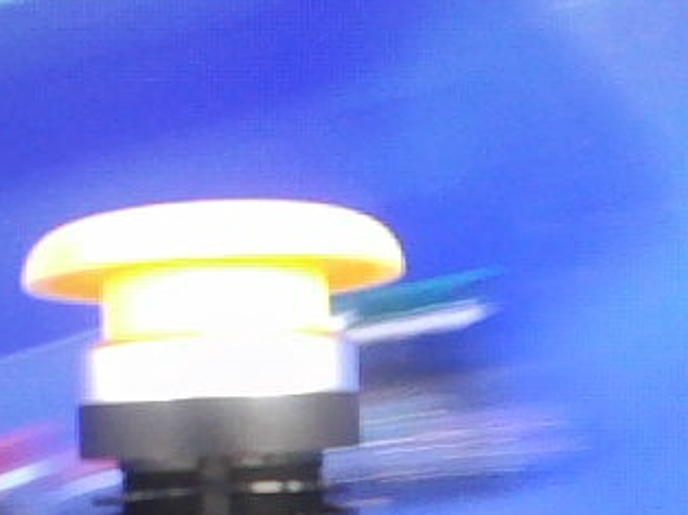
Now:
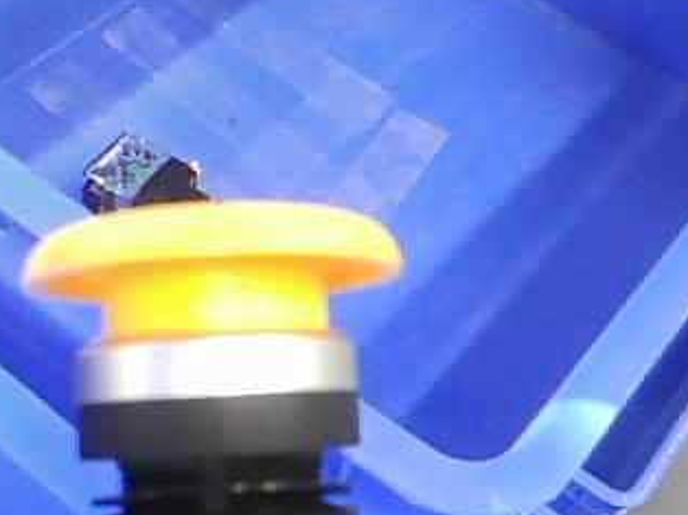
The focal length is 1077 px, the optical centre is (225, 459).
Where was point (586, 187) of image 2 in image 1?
out of view
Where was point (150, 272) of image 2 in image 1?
moved
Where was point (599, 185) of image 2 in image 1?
out of view
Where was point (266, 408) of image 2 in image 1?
moved
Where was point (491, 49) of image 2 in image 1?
out of view
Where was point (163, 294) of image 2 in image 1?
moved
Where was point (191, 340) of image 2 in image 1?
moved
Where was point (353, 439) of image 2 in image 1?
moved
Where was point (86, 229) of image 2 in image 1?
moved
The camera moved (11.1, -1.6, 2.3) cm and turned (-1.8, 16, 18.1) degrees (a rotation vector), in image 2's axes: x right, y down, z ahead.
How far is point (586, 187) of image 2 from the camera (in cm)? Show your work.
Same point in image 1: out of view, so can't triangulate
Depth by eye ~ 53.4 cm
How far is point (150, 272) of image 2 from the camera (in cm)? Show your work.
Same point in image 1: it moved, so can't triangulate
Depth by eye ~ 10.6 cm
